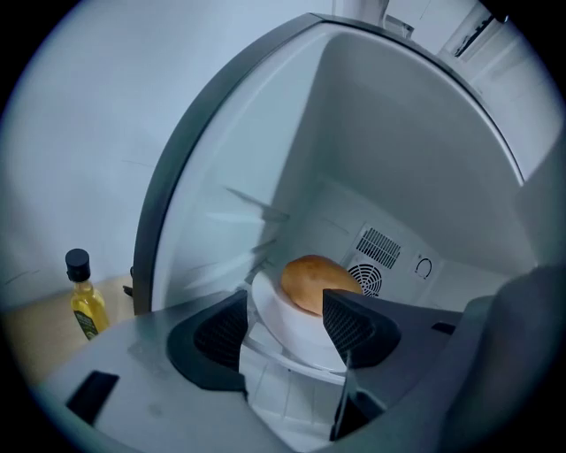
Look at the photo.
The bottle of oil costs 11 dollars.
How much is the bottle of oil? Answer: The bottle of oil costs 11 dollars.
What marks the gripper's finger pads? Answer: The black finger pads have parallel ridges.
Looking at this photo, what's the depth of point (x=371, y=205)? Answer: 20.4 centimeters
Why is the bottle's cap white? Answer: The bottle's cap isn't white; it is black.
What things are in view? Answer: In view are a gripper, a rounded brown item in a white dish, a bottle of yellow liquid, and a light-coloured compartment with vents.
